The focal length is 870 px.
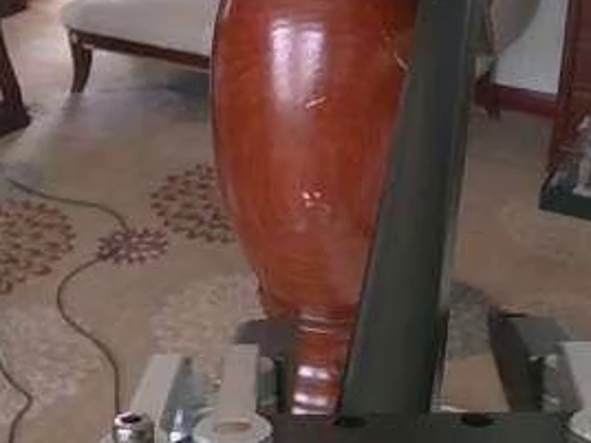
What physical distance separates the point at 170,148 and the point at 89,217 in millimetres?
542

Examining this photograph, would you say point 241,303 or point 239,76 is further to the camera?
point 241,303

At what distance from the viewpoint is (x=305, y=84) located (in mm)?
273

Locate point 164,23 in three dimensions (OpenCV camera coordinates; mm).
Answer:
(-500, -766, 3315)

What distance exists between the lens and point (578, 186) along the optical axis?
2.73 m

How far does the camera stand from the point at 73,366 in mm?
2104

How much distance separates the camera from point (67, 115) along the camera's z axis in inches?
135.81

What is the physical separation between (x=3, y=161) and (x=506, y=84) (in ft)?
6.39

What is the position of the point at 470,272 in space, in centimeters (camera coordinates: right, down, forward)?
(49.0, 13.7, 241.9)

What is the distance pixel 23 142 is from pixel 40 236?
719 mm

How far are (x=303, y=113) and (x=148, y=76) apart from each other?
3655mm

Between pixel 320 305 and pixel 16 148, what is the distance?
3.05 meters

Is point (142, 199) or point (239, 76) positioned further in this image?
point (142, 199)

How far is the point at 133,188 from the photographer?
2.90 meters

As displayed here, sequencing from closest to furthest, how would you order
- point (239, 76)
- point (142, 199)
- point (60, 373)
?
point (239, 76) → point (60, 373) → point (142, 199)

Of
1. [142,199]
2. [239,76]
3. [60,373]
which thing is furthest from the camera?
[142,199]

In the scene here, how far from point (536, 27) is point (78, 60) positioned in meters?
1.87

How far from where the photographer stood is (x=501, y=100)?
3.51 meters

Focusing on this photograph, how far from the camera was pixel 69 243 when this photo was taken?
8.494ft

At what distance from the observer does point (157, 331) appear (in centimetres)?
222.2

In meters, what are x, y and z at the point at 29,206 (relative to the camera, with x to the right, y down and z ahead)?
(-0.831, -0.055, 2.792)

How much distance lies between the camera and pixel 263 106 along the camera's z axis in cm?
28.0
